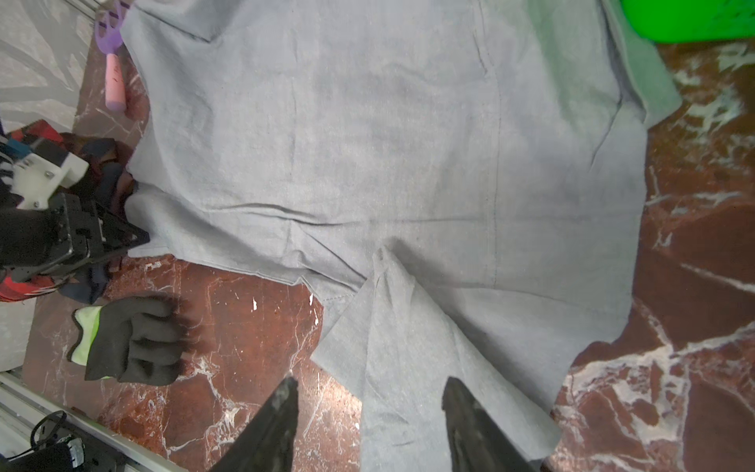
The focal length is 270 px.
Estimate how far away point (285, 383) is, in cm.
8.8
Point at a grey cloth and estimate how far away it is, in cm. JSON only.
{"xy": [428, 135], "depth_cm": 23.8}
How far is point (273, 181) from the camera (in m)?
0.30
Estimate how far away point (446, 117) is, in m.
0.23
